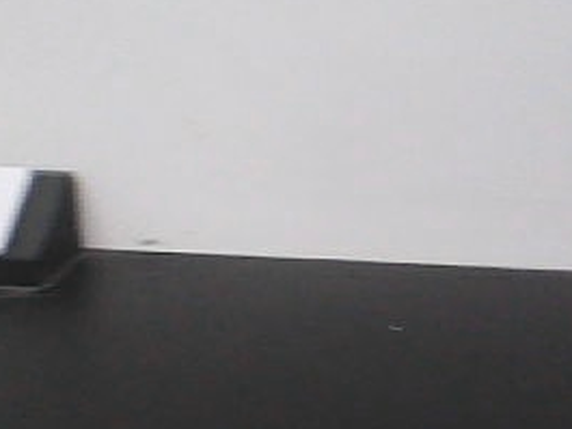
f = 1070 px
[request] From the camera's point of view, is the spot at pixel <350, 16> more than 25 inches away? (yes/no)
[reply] Yes.
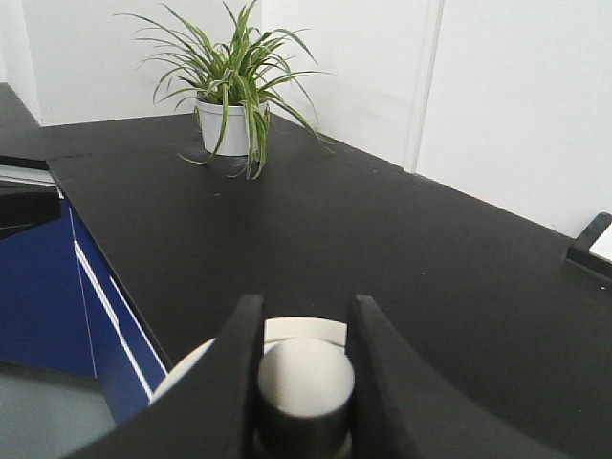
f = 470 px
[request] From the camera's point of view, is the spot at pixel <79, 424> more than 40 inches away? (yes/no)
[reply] Yes.
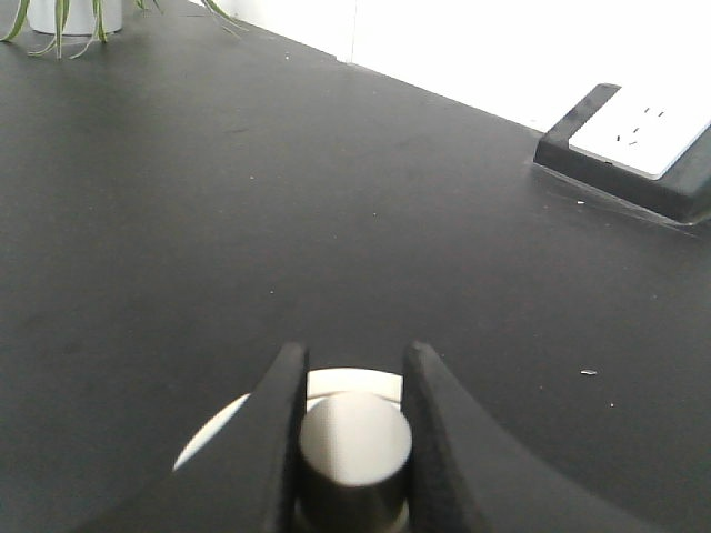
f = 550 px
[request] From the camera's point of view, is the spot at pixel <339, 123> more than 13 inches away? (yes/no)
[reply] Yes.
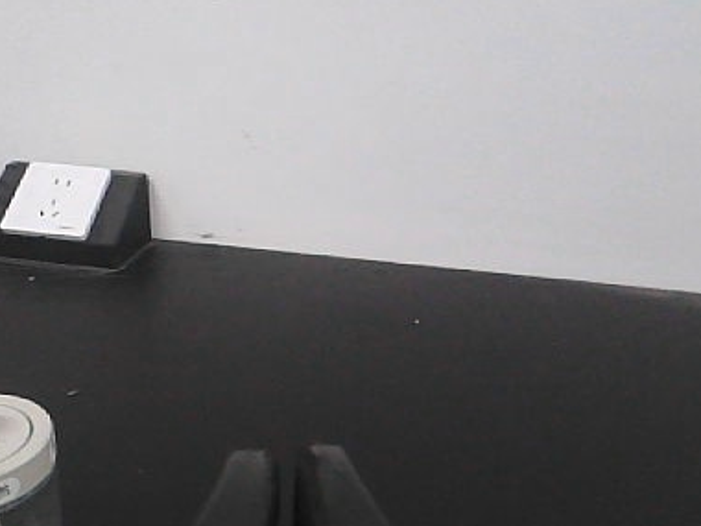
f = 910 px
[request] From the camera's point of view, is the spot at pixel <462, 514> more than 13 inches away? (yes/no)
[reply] Yes.
